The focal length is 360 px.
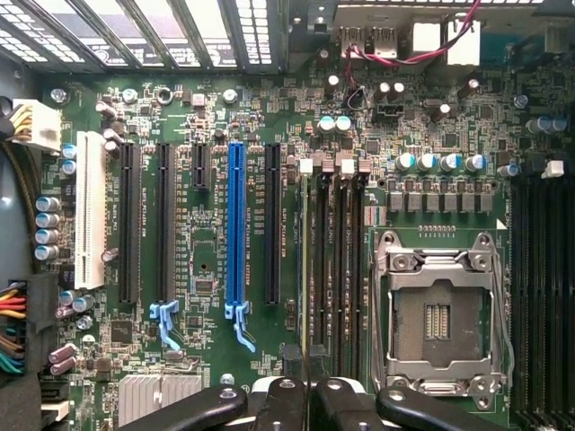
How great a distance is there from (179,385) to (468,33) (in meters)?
0.25

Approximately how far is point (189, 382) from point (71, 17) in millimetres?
193

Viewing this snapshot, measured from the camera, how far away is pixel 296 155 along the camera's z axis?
0.685 feet

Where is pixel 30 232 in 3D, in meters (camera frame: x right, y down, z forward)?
(-0.151, 0.007, 0.206)

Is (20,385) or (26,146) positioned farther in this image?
(26,146)

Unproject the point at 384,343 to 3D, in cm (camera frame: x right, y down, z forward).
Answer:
(5.7, 7.2, 20.6)

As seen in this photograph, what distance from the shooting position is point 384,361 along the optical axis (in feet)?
0.67

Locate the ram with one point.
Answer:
(305,269)

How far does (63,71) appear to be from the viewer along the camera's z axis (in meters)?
0.20

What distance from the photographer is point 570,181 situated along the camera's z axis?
0.20m

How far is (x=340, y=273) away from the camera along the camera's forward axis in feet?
0.68

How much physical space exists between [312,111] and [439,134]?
7.7 cm

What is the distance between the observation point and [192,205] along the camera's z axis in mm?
208

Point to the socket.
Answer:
(440, 315)

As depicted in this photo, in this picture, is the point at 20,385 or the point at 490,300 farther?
the point at 490,300

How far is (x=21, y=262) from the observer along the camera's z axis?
20.0cm

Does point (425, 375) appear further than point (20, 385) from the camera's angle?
Yes

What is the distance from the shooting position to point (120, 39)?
174 mm

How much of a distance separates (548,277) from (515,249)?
0.082ft
